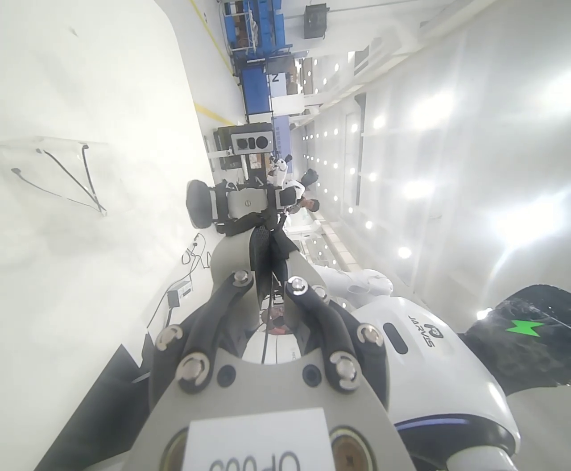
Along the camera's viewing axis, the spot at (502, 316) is 45.2 cm out.
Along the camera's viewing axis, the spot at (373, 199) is 545.1 cm out.
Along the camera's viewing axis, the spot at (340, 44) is 466.0 cm out.
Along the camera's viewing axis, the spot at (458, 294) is 365.2 cm out.
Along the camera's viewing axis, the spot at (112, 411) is 56.9 cm out.
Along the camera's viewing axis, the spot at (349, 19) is 425.6 cm out.
